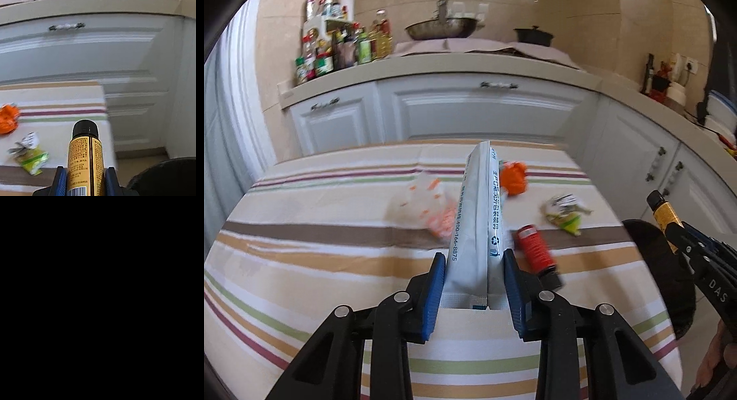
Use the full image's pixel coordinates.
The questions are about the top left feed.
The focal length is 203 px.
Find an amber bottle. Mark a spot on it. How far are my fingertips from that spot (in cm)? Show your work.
Where the fingertips would meet: pixel (88, 179), depth: about 12.9 cm
Amber bottle: pixel (86, 164), depth: about 11.8 cm
Forward = object depth - fingertip depth = 11.8 - 12.9 = -1.1 cm
Right of the fingertips: about -0.1 cm
Down from the fingertips: about -1.2 cm
Total distance = sqrt(forward^2 + right^2 + down^2) = sqrt((-1.1)^2 + (-0.1)^2 + (-1.2)^2) = 1.6 cm
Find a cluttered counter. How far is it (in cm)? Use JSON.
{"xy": [53, 0], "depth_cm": 55.3}
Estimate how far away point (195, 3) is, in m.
0.470
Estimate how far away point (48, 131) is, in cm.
28.9
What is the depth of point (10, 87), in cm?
42.8
